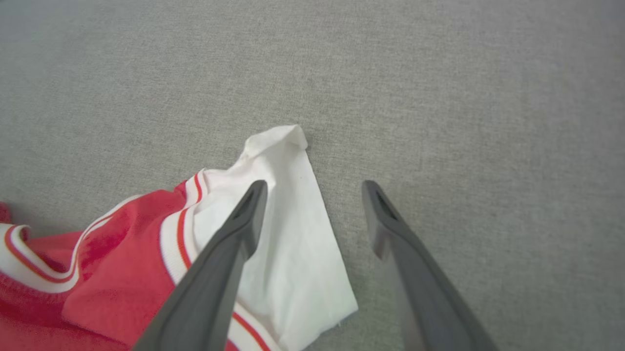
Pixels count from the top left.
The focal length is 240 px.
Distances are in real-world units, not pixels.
> Say how far pixel (262, 339) is from pixel (172, 14). Use a full sentence.
The 3D distance between pixel (262, 339) and pixel (172, 14) comes to 31.3 cm.
> Say how far the white sleeve at (287, 233) is from pixel (395, 171). Use a full sentence.
The 3D distance between the white sleeve at (287, 233) and pixel (395, 171) comes to 8.0 cm.
> Say how far pixel (56, 124) is from pixel (498, 313). Use a full sentence.
The 3D distance between pixel (56, 124) and pixel (498, 313) comes to 38.2 cm.
> Say how far pixel (517, 293) is from pixel (184, 86). Use a full sentence.
The 3D distance between pixel (517, 293) and pixel (184, 86) comes to 28.1 cm.
> depth from camera for pixel (56, 124)
Use a full sentence.
The z-distance from the camera to pixel (56, 124) is 21.8 cm.
> Looking at this photo, what's the depth of the white sleeve at (287, 233)? Use a full sentence.
Relative to the camera, the white sleeve at (287, 233) sits at a depth of 14.6 cm.
> Let me know the depth of pixel (517, 293). Use a full sentence.
The depth of pixel (517, 293) is 12.8 cm.
> Guess how far pixel (395, 171) is from the lens. Use a full sentence.
Along the camera's viewing axis, pixel (395, 171) is 15.6 cm out.
